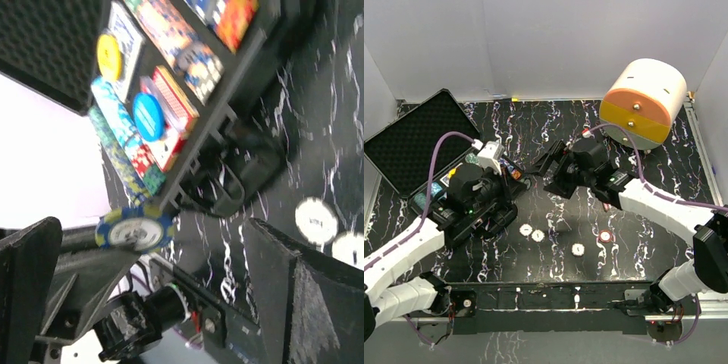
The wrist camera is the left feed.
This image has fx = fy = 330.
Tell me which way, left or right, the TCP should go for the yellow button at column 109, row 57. left
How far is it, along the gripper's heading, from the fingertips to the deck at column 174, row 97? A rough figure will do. 7 inches
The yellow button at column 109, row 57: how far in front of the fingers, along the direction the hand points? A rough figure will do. 11 inches
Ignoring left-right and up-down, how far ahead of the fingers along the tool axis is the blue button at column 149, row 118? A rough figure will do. 7 inches
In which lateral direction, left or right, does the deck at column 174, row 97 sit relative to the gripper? right
